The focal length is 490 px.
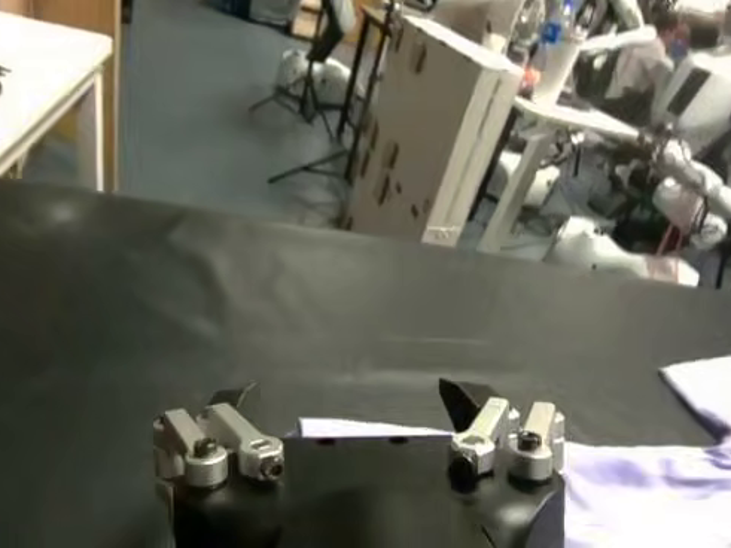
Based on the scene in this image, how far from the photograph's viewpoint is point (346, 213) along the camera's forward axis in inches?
81.68

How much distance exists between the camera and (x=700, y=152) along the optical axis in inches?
72.38

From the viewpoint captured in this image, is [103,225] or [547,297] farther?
[547,297]

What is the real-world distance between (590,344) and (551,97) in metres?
1.056

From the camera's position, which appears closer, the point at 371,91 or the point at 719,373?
the point at 719,373

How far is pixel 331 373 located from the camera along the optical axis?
0.334 meters

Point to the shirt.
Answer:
(369,431)

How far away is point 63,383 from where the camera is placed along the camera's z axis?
0.267 metres

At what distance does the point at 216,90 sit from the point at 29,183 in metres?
3.216

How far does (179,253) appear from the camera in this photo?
39.0 cm

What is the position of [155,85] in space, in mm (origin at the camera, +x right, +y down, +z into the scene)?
(-1348, -1206, 3037)

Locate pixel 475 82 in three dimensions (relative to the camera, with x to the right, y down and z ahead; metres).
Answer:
(0.251, -0.438, 1.138)

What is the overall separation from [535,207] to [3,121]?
2.858 metres

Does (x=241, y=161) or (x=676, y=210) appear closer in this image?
(x=676, y=210)

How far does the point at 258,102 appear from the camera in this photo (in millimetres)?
3335

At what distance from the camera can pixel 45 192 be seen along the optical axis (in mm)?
404

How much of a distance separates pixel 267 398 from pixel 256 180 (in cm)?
215.3

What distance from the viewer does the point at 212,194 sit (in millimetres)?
2121
